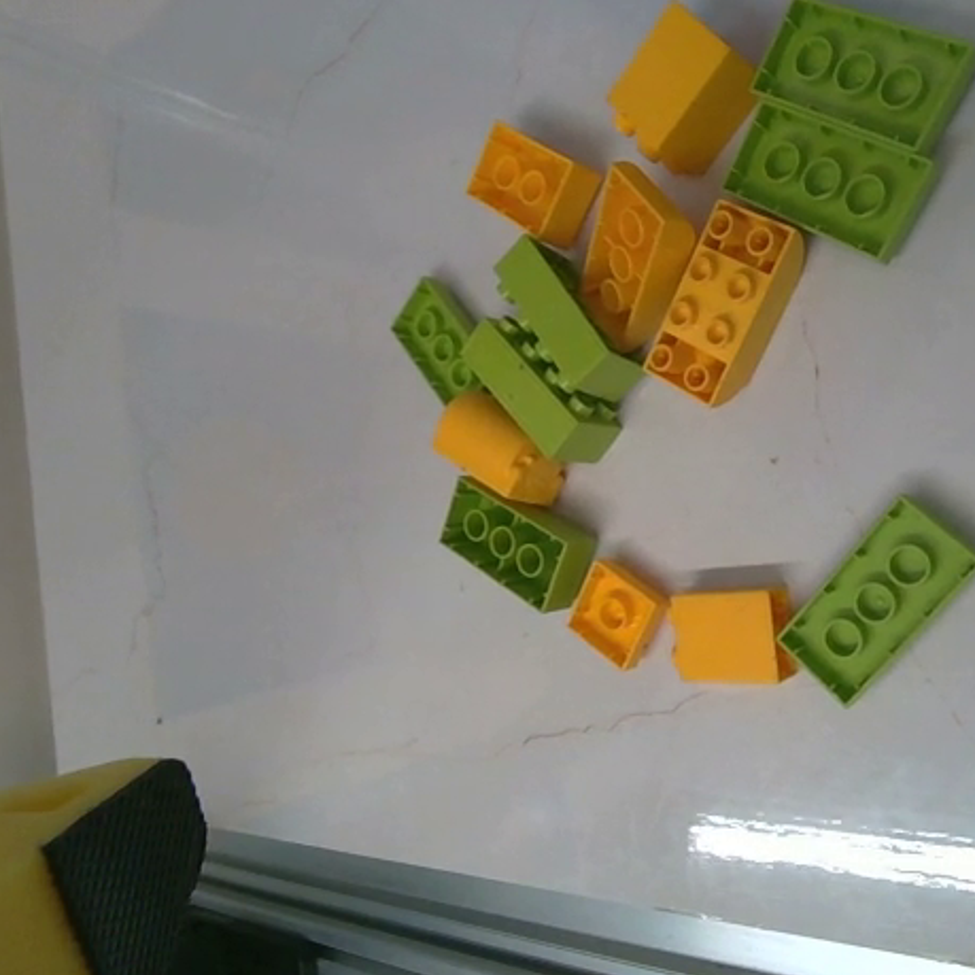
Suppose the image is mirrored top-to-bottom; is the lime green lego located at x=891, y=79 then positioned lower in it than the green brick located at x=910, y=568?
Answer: Yes.
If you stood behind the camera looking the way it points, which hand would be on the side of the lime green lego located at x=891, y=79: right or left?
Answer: Right.
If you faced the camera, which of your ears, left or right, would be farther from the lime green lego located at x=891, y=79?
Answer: Right.
